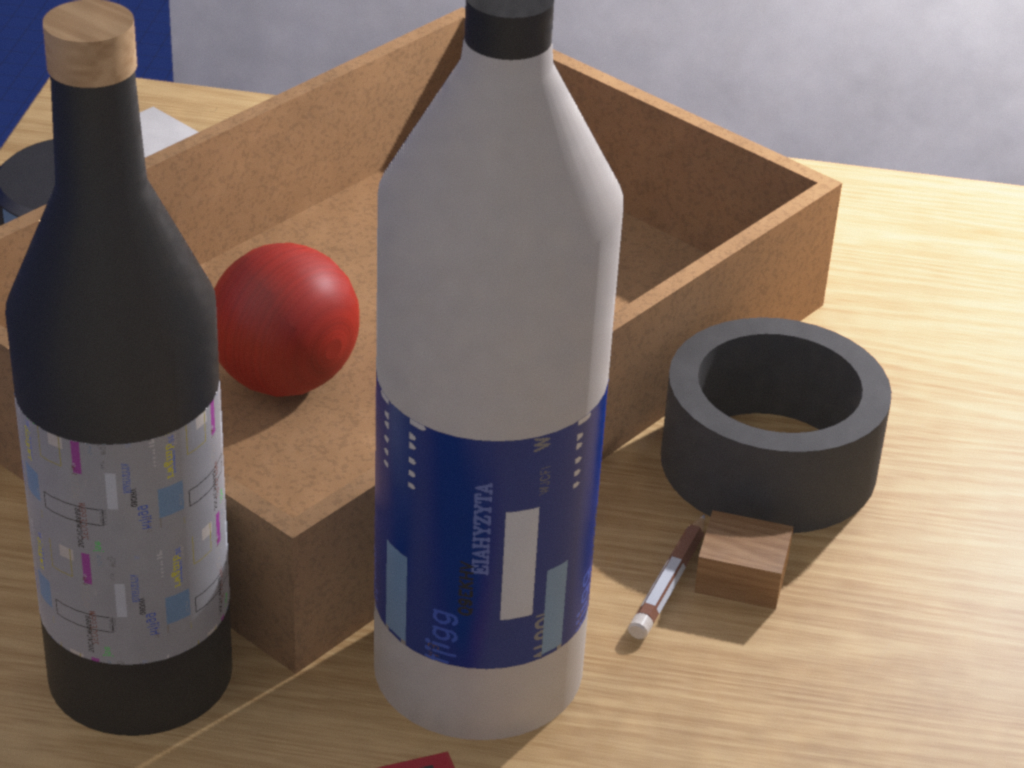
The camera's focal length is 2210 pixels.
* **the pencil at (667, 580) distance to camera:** 96.4 centimetres.
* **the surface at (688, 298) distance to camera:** 103.7 centimetres.
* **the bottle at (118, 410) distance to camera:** 78.9 centimetres.
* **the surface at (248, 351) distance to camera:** 102.3 centimetres.
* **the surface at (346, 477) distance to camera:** 101.9 centimetres.
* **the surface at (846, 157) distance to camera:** 156.1 centimetres.
